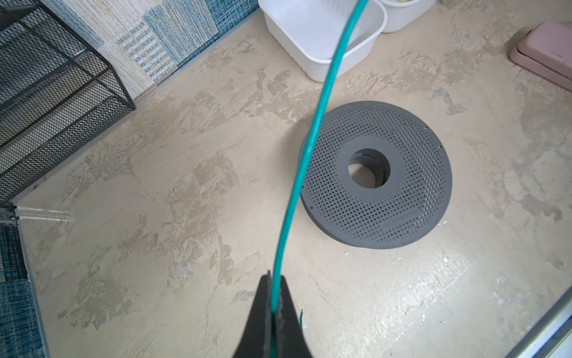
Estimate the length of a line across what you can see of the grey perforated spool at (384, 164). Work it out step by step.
Physical size ~ 19.6 cm
Opposite edges: (360, 247), (401, 108)
Apparent size = sqrt((401 - 360)**2 + (247 - 108)**2) = 145 px
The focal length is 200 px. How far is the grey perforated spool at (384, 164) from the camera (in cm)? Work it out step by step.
Distance = focal length * physical size / apparent size = 200 * 19.6 / 145 = 27.0 cm
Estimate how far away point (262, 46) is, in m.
0.457
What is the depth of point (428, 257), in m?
0.294
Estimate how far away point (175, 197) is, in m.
0.384
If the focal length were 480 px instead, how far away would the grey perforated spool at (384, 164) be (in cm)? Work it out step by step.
Distance = focal length * physical size / apparent size = 480 * 19.6 / 145 = 64.9 cm
